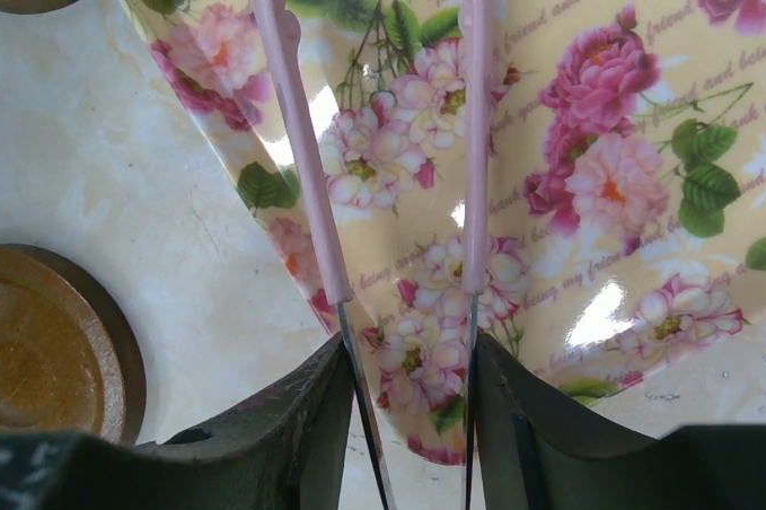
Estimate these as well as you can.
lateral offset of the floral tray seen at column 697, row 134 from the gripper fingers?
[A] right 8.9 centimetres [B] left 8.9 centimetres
[A] right 8.9 centimetres

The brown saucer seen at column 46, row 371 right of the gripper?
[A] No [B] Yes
[A] No

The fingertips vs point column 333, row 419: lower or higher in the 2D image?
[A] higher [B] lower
[A] higher

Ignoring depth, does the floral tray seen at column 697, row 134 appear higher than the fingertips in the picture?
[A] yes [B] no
[A] yes

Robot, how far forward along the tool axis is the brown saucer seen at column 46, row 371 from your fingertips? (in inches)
0.6 inches

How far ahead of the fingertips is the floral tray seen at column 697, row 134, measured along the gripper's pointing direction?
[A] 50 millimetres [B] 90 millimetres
[A] 50 millimetres

